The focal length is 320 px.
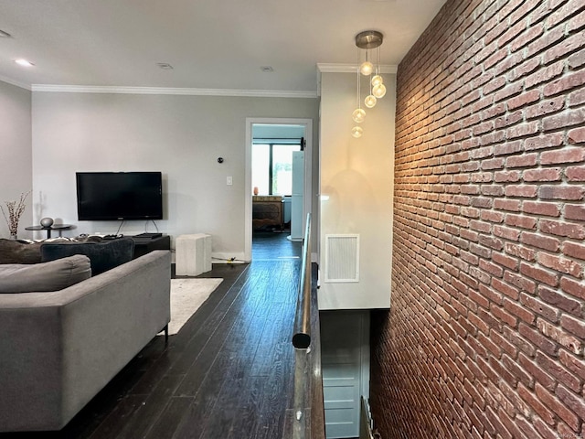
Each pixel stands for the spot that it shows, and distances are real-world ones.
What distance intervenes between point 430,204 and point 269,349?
1752 mm

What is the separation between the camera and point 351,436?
4.94 m

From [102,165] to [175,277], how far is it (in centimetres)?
212

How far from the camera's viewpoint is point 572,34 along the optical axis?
1.27 meters

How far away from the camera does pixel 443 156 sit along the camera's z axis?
2469mm

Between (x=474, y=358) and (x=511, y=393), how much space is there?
34cm

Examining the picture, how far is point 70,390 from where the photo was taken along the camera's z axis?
1.54 meters

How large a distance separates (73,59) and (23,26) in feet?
2.48

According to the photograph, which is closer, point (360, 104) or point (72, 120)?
point (360, 104)

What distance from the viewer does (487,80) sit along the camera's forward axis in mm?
1859

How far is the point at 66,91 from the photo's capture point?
472cm

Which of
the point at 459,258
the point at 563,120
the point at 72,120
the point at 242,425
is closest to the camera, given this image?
the point at 563,120

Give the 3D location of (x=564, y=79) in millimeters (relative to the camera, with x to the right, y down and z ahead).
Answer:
(1104, -570, 1311)

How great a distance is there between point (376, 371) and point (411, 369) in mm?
1596

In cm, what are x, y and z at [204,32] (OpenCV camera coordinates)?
(-80, -170, 293)

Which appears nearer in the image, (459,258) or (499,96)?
(499,96)

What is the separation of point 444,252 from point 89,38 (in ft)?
12.4

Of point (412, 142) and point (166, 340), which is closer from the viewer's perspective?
point (166, 340)

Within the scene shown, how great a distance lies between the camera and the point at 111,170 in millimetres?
4863

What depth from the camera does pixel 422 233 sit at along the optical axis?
2.86 meters

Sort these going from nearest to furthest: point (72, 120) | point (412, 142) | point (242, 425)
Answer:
point (242, 425) < point (412, 142) < point (72, 120)

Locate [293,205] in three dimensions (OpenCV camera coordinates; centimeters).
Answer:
(3, -30, 689)

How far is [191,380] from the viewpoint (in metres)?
2.04
